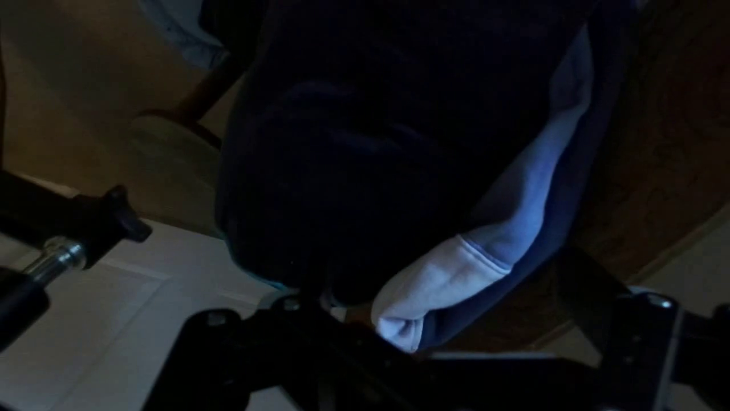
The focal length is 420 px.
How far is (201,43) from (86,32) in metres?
0.625

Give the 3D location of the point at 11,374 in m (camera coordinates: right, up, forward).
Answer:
(-0.811, -0.378, 0.953)

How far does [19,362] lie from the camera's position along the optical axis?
0.970m

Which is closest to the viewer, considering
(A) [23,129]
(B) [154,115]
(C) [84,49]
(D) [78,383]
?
(B) [154,115]

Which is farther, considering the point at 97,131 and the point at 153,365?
the point at 97,131

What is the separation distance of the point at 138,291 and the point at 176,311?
122 millimetres

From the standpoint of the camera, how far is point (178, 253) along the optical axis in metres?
1.253

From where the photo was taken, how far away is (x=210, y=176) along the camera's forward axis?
55.5 centimetres

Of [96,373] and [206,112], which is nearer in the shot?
[206,112]

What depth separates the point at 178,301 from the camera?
3.766ft

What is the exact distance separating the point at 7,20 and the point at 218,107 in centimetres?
92.6

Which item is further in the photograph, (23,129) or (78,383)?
(23,129)

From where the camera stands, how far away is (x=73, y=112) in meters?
1.209

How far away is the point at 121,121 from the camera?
1.206 m

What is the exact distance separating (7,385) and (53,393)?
104 mm

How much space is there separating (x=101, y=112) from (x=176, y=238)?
416 millimetres

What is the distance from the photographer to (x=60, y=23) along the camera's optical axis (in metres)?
1.075

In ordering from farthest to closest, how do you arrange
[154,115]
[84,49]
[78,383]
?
[84,49]
[78,383]
[154,115]

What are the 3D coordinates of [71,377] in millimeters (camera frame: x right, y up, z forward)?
(-683, -389, 964)

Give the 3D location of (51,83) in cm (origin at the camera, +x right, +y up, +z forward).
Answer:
(-88.3, 34.7, 116.7)

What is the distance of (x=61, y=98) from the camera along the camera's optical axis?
119.0cm

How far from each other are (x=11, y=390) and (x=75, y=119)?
2.384 feet

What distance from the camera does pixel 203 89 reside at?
0.576 m
